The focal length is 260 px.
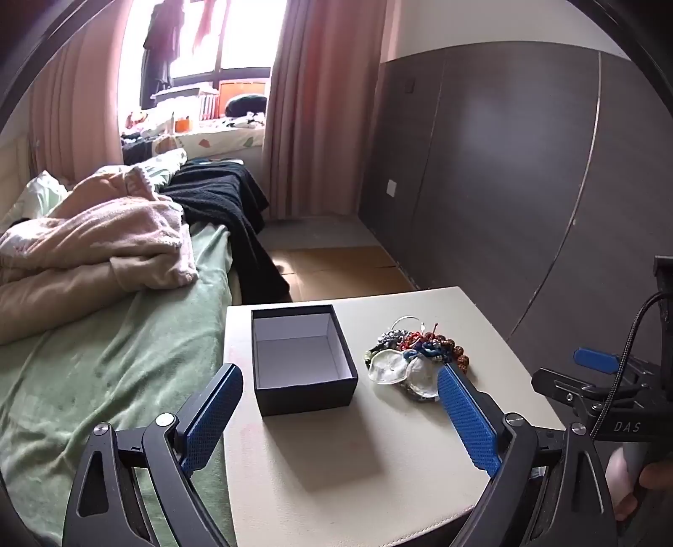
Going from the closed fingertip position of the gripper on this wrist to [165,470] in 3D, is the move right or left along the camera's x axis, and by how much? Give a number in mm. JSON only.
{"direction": "left", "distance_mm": 46}

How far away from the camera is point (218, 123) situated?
4.561ft

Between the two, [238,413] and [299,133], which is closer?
[238,413]

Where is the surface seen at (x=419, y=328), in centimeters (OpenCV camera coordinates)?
(12.5, 5.6, 38.5)

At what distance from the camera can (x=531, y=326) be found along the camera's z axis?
60.5 centimetres

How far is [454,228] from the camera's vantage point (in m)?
0.91

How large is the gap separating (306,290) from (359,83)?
49.34 inches

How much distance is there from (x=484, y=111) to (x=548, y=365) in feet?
2.79

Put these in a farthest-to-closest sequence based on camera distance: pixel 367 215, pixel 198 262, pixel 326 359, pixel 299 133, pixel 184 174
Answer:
pixel 367 215 > pixel 299 133 > pixel 184 174 > pixel 198 262 > pixel 326 359

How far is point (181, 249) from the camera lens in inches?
17.76

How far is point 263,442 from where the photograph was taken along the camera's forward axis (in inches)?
8.80

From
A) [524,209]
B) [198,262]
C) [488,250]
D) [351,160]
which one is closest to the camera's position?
[198,262]

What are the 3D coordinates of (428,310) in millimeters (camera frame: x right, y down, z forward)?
(152, 31, 420)

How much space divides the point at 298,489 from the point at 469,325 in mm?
356

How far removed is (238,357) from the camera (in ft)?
1.00

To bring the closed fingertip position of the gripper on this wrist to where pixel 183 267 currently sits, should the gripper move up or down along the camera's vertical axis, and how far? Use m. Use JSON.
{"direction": "up", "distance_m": 0.079}

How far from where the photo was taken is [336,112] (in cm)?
126.8

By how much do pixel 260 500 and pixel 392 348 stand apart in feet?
0.83

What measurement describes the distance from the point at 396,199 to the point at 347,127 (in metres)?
0.55

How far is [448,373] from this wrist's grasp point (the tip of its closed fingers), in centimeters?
5.6

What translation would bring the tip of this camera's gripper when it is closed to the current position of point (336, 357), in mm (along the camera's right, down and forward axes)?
(-2, 43, 174)

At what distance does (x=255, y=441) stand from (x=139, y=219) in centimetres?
45.0

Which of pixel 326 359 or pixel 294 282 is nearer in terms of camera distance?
pixel 326 359

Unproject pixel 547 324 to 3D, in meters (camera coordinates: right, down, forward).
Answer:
(0.586, 0.089, 0.546)

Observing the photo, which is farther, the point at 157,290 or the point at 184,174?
the point at 184,174

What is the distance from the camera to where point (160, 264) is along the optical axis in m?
0.38

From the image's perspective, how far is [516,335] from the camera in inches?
26.15
